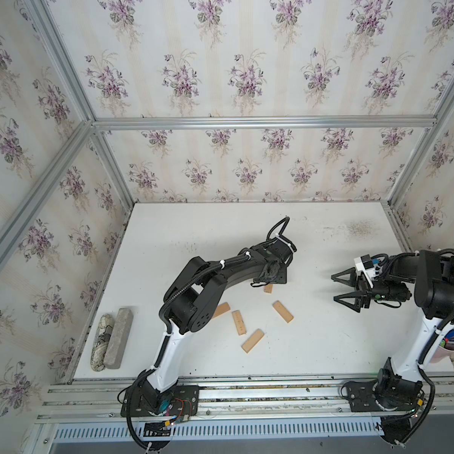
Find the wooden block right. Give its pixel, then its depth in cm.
(282, 310), 91.3 cm
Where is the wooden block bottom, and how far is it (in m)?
(248, 345), 0.837 m
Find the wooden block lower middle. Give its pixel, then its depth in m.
(240, 325), 0.873 m
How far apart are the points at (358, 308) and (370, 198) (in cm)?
66.5
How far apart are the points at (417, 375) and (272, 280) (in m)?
0.426
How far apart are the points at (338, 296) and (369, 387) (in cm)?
25.9
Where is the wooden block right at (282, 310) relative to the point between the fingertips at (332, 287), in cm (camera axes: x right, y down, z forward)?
-14.8, 8.8, 6.8
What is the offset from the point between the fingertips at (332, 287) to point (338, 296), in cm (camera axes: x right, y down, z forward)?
0.3, 1.5, -5.2
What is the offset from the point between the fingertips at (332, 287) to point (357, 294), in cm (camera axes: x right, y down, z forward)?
4.9, 0.3, -7.5
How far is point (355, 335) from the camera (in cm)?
87.6
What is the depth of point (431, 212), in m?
1.044
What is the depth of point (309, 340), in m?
0.861
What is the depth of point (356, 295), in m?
0.770
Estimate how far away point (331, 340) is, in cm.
85.6
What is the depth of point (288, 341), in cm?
85.6
